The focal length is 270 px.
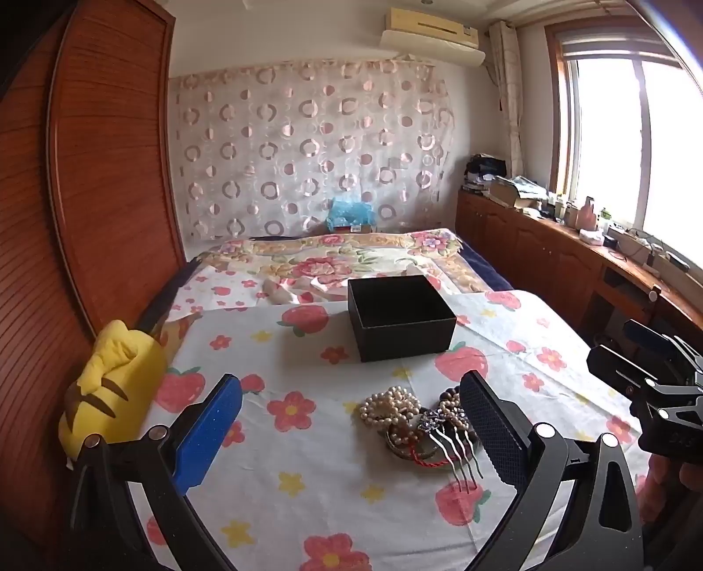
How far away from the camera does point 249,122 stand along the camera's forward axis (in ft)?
5.318

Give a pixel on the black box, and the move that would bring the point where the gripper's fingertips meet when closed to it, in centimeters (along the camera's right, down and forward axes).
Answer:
(401, 316), offset (8.2, -0.5, 30.6)

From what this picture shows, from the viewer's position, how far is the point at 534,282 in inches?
54.84

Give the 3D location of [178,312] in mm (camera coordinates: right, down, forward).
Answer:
(-554, 42, 739)

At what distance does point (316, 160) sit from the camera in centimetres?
187.9

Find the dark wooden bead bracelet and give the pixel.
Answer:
[450, 397]

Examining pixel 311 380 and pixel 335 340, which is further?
pixel 335 340

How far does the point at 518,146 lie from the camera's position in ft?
5.272

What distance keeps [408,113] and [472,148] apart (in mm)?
664

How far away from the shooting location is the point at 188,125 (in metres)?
1.505

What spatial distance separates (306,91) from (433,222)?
1.543 meters

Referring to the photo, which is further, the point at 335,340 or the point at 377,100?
the point at 377,100

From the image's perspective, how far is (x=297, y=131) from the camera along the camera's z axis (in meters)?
1.730

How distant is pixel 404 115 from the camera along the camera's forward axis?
174.6 cm

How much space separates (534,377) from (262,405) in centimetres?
35.8

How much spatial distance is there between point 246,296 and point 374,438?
0.859m

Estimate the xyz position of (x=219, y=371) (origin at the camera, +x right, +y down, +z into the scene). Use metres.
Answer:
(-0.175, 0.097, 0.321)

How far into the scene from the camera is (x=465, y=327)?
15.89 inches
